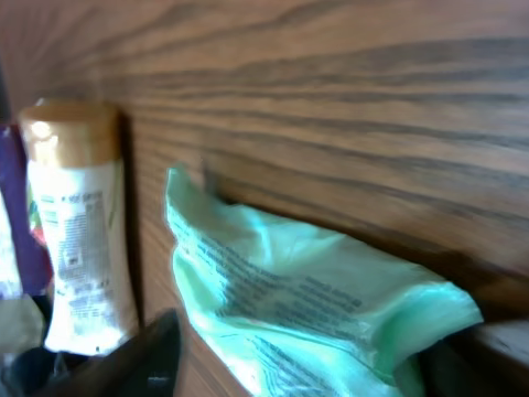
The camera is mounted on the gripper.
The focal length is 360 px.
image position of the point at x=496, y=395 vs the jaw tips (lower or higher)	lower
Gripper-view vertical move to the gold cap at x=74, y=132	up
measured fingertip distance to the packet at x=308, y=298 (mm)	9
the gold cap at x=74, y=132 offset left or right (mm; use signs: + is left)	115
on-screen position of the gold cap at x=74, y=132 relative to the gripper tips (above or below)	above
